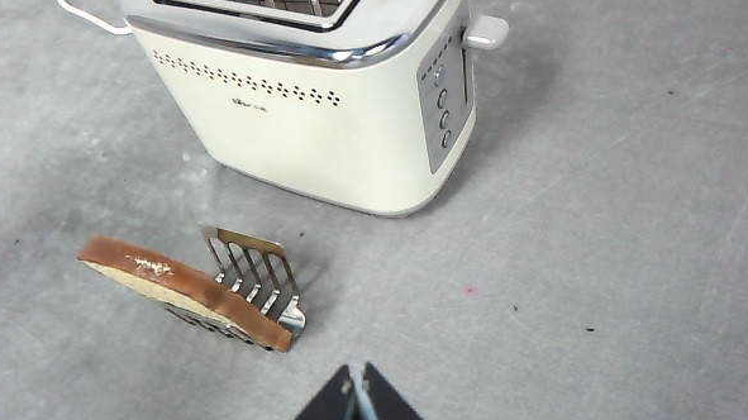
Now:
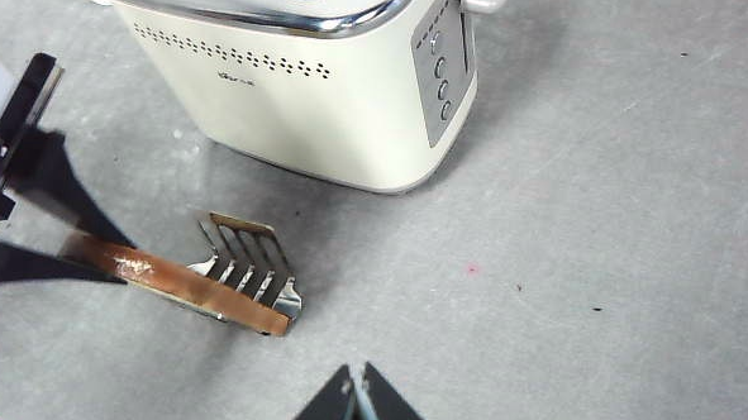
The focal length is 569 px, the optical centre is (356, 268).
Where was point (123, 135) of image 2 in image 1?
[133, 158]
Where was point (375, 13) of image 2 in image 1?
[384, 46]
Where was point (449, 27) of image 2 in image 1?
[452, 61]
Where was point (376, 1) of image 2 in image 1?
[385, 36]
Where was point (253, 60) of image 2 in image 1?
[267, 87]
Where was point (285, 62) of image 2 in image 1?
[298, 90]
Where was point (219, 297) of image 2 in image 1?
[230, 305]
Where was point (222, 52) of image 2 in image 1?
[237, 79]
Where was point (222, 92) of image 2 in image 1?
[234, 118]
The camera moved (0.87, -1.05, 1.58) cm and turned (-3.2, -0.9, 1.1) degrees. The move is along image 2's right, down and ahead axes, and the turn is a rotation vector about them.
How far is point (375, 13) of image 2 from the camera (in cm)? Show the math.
Same point in image 1: (384, 46)
Lens distortion: small
Without the rotation = (384, 46) rotated by (3.2, 0.9, -1.1) degrees = (389, 8)
Parallax in x = 389 - 375 = 14 px
Pixels from centre = 389 - 356 = 33 px
Depth = (focal length · move right - pixels from centre · move ahead) / parallax = (569 · 0.87 - 33 · 1.58) / 14 = (495.03 - 52.14) / 14 = 442.89 / 14 = 31.6 cm
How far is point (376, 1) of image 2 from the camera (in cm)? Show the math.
Same point in image 1: (385, 36)
Lens distortion: small
Without the rotation = (385, 36) rotated by (3.2, 0.9, -1.1) degrees = (390, -3)
Parallax in x = 390 - 376 = 14 px
Pixels from centre = 390 - 356 = 34 px
Depth = (focal length · move right - pixels from centre · move ahead) / parallax = (569 · 0.87 - 34 · 1.58) / 14 = (495.03 - 53.72) / 14 = 441.31 / 14 = 31.5 cm
